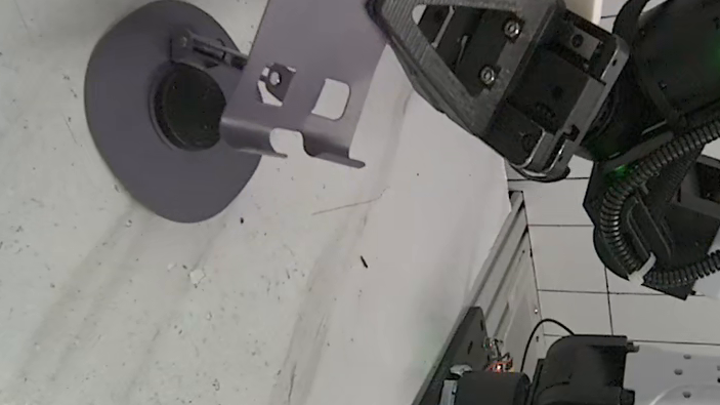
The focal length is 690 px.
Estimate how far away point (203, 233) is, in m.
0.310
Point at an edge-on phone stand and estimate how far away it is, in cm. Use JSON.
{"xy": [188, 105], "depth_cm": 30.0}
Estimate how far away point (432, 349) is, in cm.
55.4
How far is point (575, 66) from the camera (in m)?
0.300
